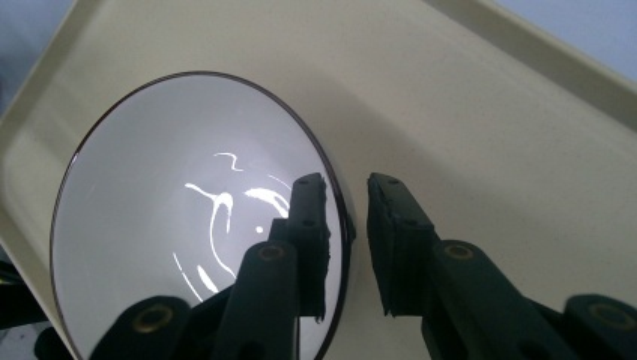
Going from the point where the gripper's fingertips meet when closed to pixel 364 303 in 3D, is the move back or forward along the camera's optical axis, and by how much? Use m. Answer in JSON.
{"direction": "forward", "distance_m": 0.036}

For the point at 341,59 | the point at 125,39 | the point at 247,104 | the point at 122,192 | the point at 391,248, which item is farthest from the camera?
the point at 125,39

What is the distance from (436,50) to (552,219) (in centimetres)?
8.6

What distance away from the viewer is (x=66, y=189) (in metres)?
0.116

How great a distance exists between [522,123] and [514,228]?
4.3 cm

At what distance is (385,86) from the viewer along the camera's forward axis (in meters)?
0.152

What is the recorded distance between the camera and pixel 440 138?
0.470 ft

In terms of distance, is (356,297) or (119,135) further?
(356,297)

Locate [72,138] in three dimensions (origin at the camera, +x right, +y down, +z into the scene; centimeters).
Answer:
(-15.7, -2.6, 20.8)

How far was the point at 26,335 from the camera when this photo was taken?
21.1cm

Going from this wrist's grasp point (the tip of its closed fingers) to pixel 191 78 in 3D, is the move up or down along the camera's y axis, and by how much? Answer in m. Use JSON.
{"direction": "up", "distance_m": 0.036}

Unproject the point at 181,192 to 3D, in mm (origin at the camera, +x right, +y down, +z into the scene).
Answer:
(-64, 6, 152)

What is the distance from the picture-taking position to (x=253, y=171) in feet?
0.483

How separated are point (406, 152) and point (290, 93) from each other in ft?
0.214

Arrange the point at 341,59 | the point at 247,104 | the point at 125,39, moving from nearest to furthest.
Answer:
the point at 247,104 → the point at 341,59 → the point at 125,39

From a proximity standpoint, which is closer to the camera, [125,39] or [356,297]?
[356,297]

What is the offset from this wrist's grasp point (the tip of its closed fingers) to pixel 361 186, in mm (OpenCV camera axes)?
(11, -3, 40)

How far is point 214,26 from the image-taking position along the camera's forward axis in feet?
0.602

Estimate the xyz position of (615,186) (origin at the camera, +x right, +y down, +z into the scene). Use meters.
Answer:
(0.113, 0.003, 0.123)

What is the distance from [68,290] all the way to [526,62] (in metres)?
0.198

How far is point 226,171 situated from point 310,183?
0.216ft

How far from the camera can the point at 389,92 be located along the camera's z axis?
15.1cm

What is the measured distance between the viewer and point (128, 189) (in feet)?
0.444

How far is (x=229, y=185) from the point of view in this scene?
0.154 meters

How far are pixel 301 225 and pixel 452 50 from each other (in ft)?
0.378

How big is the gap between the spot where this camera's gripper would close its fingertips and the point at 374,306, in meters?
0.063

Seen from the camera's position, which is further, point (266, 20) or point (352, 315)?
point (266, 20)
